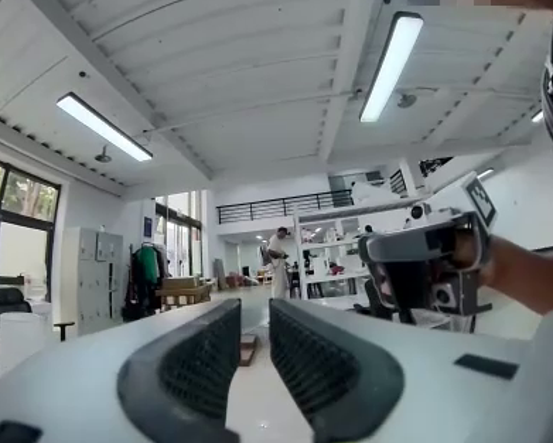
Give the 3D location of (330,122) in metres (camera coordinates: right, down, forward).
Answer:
(0.678, -1.188, 2.425)

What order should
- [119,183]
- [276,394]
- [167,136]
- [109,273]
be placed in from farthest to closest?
[119,183] > [109,273] > [167,136] > [276,394]

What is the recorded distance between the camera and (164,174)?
11.238 ft

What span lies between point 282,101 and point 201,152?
4.764ft

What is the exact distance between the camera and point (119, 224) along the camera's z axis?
3536 millimetres

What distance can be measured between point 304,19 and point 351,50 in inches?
17.31

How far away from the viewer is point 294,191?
582.1 centimetres

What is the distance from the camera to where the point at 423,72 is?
175.1 cm

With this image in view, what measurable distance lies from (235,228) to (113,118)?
13.516ft

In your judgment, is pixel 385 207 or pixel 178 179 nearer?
pixel 385 207

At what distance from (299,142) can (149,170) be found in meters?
2.530

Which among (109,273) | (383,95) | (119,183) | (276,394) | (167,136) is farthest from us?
(119,183)

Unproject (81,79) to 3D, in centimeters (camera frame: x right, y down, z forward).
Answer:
(-170.6, -122.8, 117.3)

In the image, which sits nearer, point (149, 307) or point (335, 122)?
point (335, 122)

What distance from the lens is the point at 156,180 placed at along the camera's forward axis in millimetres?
3575

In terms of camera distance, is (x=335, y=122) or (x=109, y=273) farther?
(x=109, y=273)

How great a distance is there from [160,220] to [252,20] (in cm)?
436.4

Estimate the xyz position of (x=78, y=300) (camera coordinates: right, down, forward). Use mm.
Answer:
(-2565, 1148, 2087)

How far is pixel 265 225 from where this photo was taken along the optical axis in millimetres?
5638

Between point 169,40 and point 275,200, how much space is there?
471.5 cm

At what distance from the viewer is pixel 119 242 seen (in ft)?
9.821

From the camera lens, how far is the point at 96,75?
104.6 centimetres

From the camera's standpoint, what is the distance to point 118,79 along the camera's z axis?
124.3 cm
